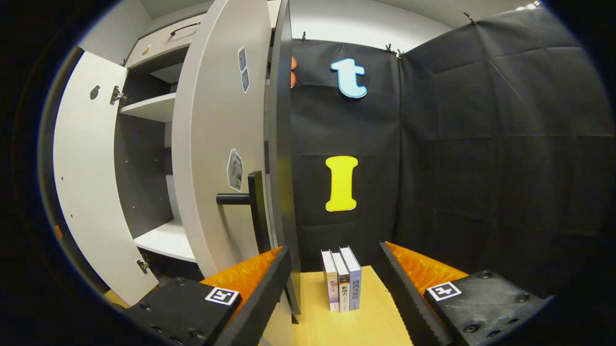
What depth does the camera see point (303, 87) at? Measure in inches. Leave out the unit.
36.0
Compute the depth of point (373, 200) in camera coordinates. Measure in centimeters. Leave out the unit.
101.2
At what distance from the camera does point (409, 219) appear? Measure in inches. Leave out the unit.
36.4
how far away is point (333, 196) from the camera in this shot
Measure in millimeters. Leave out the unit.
995
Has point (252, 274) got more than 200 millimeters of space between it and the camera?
no
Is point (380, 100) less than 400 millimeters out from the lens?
no
